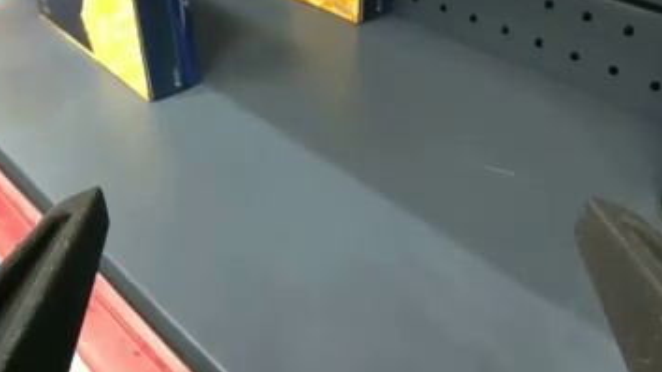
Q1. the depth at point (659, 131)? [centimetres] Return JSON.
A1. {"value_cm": 36.7}

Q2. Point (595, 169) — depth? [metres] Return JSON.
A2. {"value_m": 0.336}

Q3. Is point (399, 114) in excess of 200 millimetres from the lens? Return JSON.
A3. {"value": true}

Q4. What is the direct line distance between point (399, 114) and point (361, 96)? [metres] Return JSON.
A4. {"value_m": 0.029}

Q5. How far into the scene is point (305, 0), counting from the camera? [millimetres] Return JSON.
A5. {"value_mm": 480}

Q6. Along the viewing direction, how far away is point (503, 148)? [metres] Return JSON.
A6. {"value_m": 0.347}

